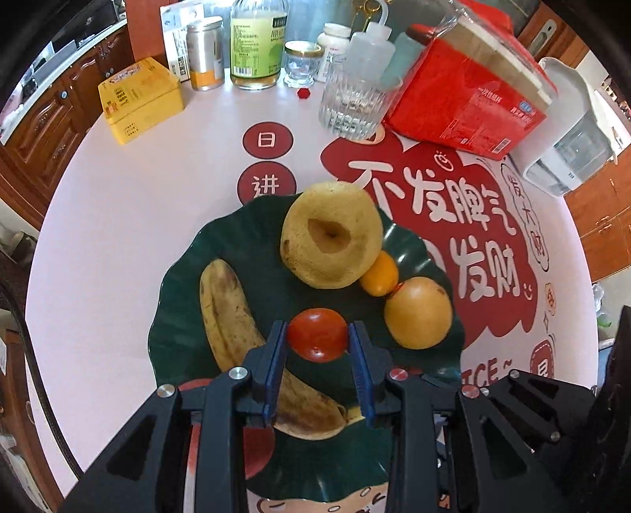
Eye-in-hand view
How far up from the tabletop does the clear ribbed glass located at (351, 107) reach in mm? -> 75 millimeters
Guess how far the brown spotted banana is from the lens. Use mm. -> 127 millimeters
